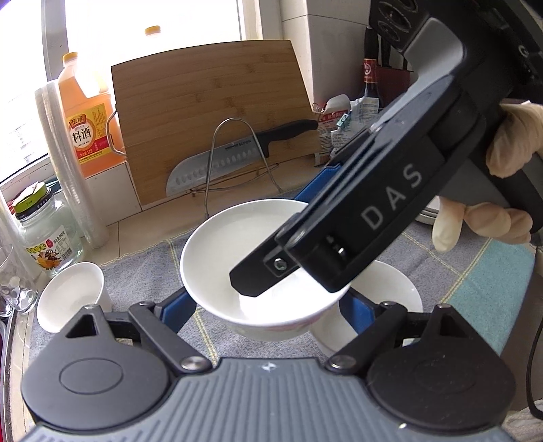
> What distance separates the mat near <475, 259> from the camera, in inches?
10.8 in
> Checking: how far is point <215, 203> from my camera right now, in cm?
44.9 cm
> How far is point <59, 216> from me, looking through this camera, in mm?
302 mm
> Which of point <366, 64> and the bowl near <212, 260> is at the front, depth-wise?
The bowl near <212, 260>
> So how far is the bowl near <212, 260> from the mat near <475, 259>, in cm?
35.7 cm
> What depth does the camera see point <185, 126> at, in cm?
36.9 cm
